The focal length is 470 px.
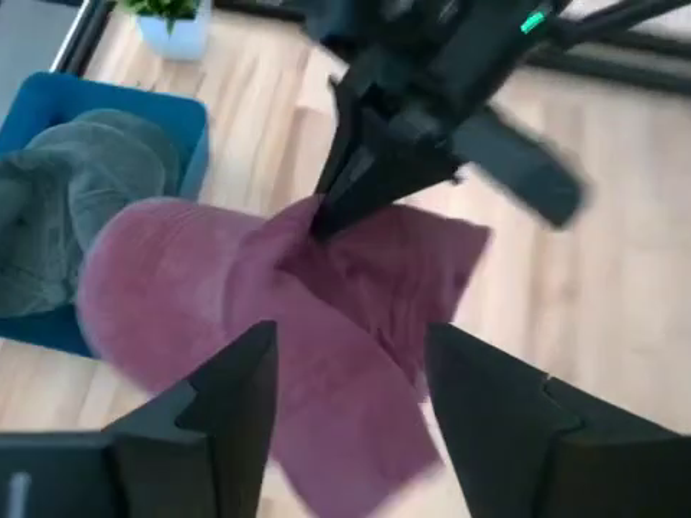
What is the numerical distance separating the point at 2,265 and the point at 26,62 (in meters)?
1.611

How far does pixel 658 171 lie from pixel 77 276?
0.603m

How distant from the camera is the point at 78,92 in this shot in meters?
0.449

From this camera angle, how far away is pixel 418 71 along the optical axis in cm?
20.8

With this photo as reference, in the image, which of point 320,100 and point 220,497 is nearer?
point 220,497

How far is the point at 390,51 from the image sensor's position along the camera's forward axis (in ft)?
0.697

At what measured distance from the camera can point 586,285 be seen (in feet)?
1.608

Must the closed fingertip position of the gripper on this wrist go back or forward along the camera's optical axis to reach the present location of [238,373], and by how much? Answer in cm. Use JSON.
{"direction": "back", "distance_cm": 3.5}

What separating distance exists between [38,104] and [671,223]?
0.676 metres

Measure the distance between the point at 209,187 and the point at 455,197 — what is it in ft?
0.861

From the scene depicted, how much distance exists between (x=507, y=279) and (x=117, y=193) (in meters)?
0.370

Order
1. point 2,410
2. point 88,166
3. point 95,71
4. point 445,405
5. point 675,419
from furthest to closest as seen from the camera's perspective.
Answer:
point 95,71, point 675,419, point 2,410, point 88,166, point 445,405

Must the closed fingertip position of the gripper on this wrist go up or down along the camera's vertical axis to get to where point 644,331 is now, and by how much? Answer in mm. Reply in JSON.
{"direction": "down", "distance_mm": 52}

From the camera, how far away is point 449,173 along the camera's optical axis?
232mm

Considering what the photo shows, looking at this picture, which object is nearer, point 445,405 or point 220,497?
point 220,497

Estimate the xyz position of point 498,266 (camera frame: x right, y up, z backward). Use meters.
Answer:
(0.155, -0.008, -0.486)

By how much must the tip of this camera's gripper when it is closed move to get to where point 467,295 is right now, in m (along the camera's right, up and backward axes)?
(0.117, -0.016, -0.361)

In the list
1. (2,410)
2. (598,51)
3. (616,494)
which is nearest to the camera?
(616,494)

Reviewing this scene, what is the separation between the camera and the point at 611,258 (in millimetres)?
504

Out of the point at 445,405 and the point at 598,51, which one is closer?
the point at 445,405

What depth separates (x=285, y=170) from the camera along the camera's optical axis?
0.499 m

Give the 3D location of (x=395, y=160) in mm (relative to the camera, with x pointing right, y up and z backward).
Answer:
(23, 47, -225)

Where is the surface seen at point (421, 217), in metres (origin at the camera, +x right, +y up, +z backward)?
(0.045, 0.025, -0.288)

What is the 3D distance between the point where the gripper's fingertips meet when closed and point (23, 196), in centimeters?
34.6

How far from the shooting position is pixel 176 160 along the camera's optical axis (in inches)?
17.19

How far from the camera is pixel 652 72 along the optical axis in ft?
1.896

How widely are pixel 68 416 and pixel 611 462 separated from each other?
45.4 cm
